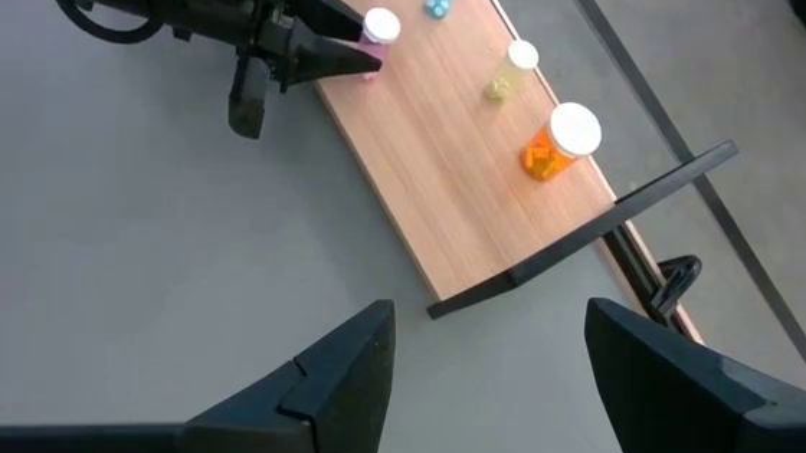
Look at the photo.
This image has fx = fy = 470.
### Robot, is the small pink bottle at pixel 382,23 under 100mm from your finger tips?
No.

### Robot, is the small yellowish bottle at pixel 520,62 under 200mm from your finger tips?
No.

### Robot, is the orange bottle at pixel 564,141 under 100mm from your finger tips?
No.

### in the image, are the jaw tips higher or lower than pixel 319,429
Higher.

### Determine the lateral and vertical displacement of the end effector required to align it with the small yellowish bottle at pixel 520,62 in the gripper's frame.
Right 41mm, up 61mm.

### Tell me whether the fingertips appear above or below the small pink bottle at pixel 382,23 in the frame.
Below.

